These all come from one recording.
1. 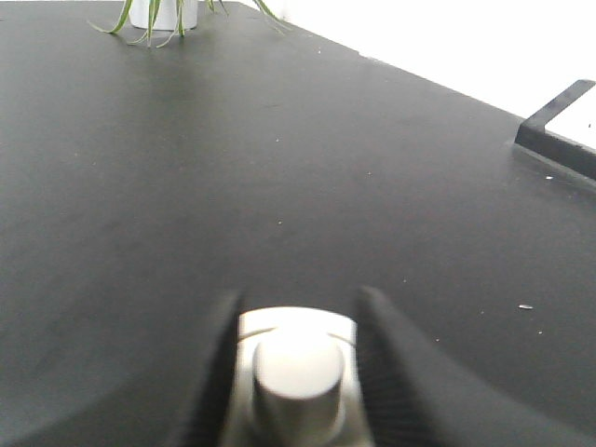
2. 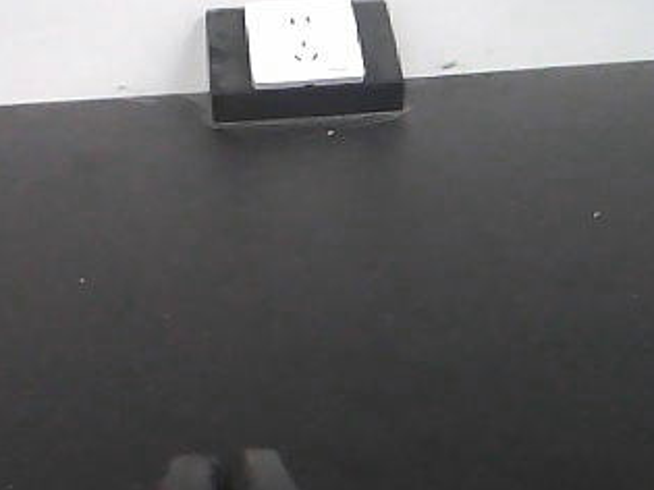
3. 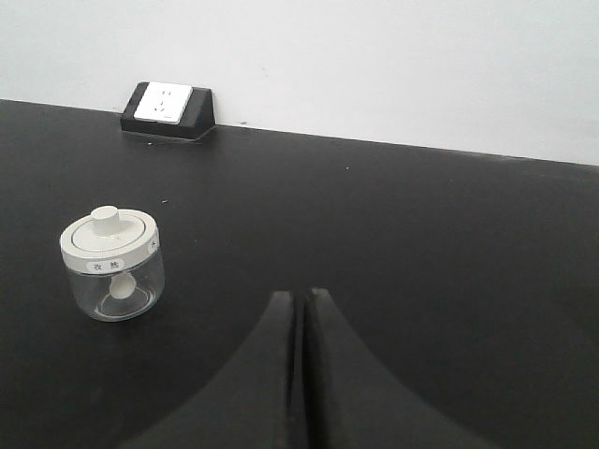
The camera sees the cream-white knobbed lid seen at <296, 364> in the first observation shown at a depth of 10 cm.
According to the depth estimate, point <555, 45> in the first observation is 56 cm from the camera.
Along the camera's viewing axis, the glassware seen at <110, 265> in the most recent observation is 38 cm out.
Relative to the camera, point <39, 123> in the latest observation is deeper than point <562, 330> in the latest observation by 42 cm.
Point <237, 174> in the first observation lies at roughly 42 cm from the camera.
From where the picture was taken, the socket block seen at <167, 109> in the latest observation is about 83 cm away.
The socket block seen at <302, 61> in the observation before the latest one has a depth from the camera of 78 cm.
